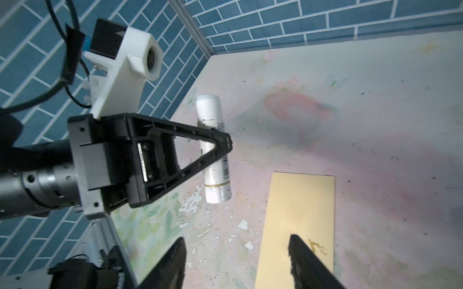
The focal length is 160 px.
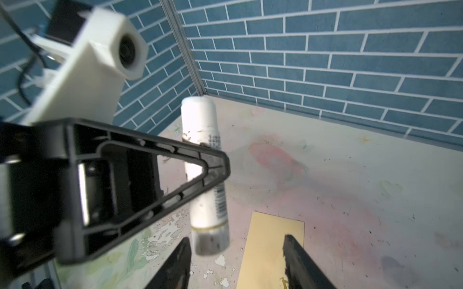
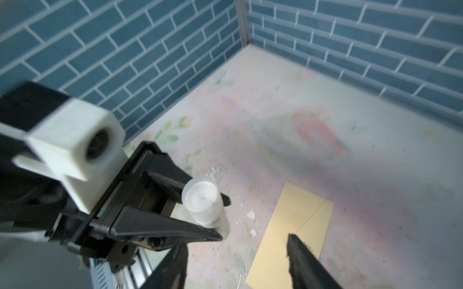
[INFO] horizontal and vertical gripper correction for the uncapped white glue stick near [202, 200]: Left by 2 centimetres, then up by 1 centimetre
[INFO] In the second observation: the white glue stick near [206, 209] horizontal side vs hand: Left
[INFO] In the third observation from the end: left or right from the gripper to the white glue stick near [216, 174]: Left
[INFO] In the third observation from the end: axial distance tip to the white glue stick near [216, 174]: 6 centimetres
